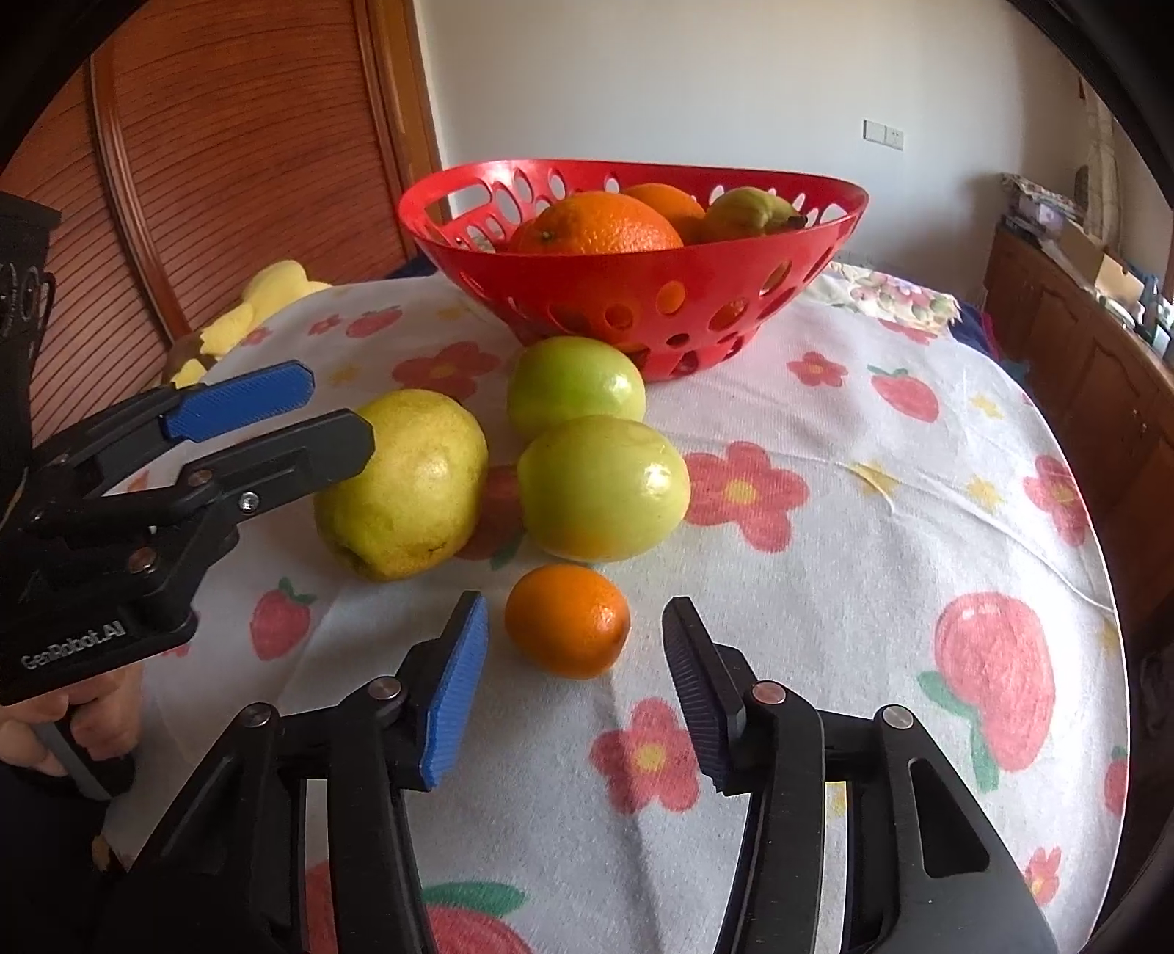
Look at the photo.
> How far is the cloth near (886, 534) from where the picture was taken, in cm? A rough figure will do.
15 centimetres
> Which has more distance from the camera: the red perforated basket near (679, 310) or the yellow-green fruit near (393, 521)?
The red perforated basket
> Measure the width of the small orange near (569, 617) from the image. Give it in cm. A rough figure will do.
3 centimetres
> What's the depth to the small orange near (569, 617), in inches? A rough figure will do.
5 inches
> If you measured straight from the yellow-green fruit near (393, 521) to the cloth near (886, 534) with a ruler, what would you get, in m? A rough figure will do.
0.18 metres
